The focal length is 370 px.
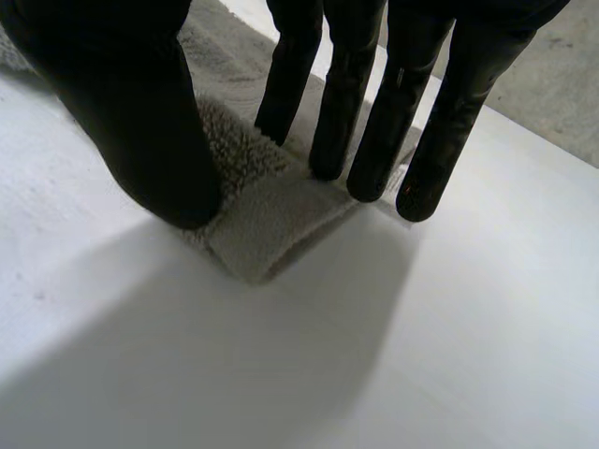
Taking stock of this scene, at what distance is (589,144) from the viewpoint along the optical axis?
1.682ft

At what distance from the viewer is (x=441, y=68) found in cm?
55.3

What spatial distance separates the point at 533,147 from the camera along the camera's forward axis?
482 mm

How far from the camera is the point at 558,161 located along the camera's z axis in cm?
48.0

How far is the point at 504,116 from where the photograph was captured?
523 millimetres

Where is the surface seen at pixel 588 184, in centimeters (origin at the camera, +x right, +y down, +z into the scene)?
(37.3, -4.7, 46.7)

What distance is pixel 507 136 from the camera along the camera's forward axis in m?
0.476

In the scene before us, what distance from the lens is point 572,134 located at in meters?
0.517

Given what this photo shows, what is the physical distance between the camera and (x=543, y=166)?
0.456m

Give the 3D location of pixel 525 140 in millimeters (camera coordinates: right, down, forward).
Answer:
(306, -108, 488)

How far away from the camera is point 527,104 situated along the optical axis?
20.72 inches

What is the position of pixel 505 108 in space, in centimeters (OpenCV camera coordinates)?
(31.1, -16.7, 54.2)
